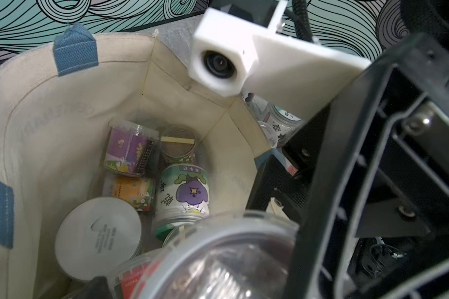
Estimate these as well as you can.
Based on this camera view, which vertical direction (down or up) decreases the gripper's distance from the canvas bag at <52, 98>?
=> up
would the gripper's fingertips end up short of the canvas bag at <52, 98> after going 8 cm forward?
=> yes
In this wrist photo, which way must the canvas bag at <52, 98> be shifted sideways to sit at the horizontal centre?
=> right
